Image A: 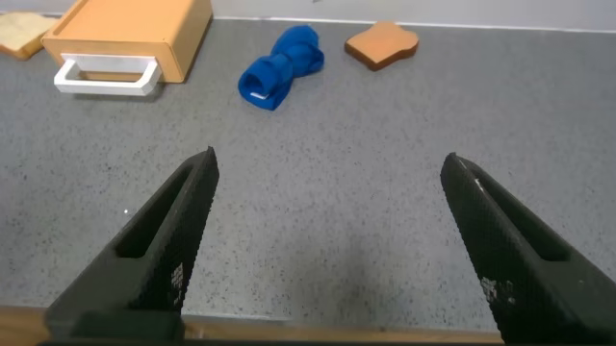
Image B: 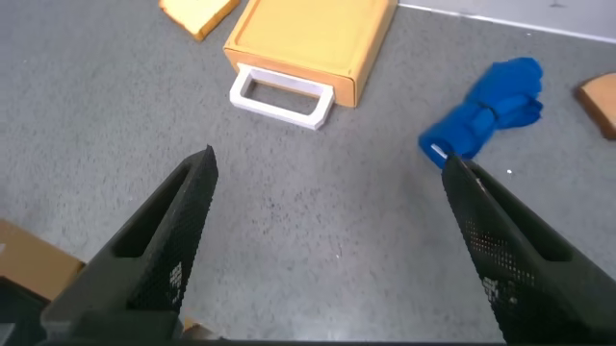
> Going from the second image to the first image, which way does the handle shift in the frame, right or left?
Left.
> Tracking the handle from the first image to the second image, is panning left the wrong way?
Yes.
